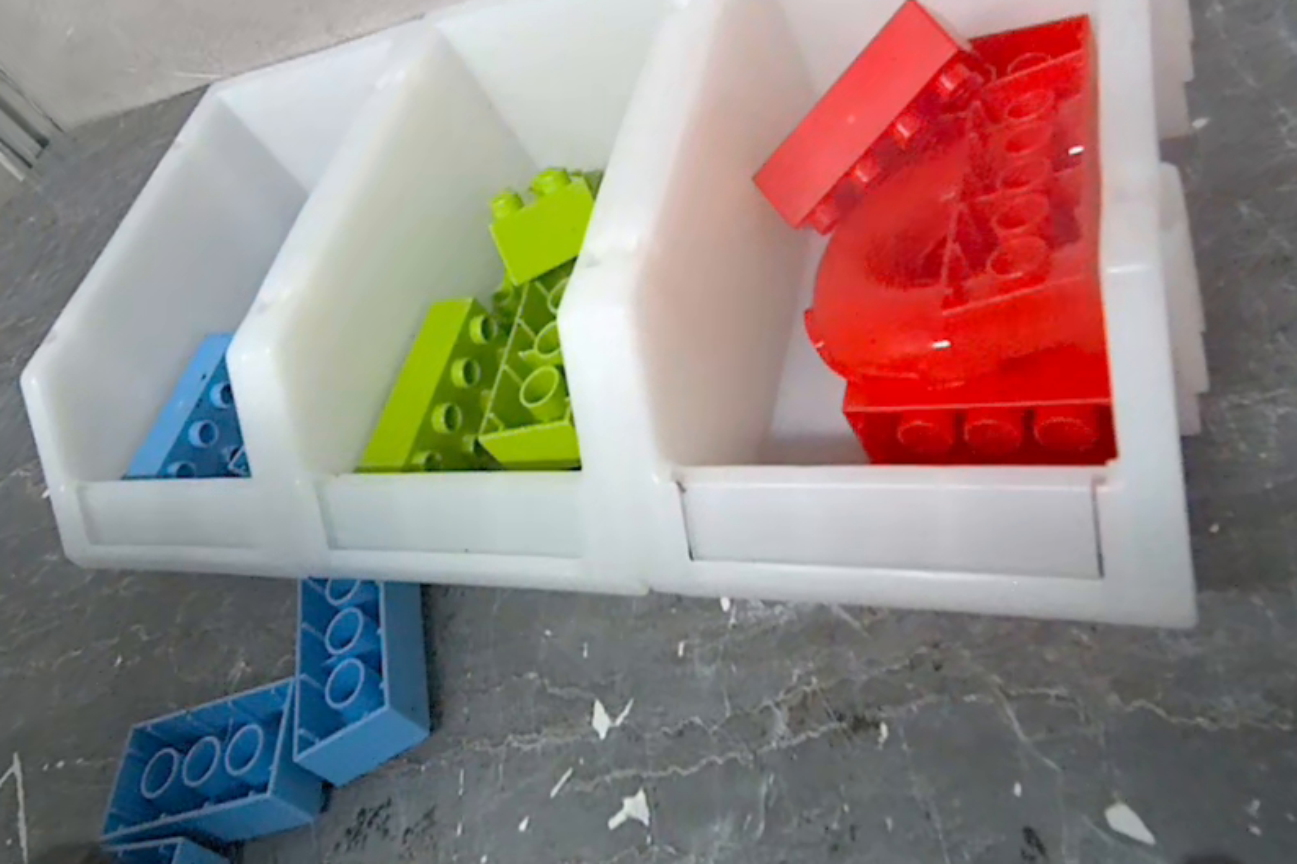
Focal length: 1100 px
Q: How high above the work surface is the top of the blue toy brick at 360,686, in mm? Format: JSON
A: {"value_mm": 25}
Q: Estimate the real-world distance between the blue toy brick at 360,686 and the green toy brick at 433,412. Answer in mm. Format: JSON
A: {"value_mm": 77}
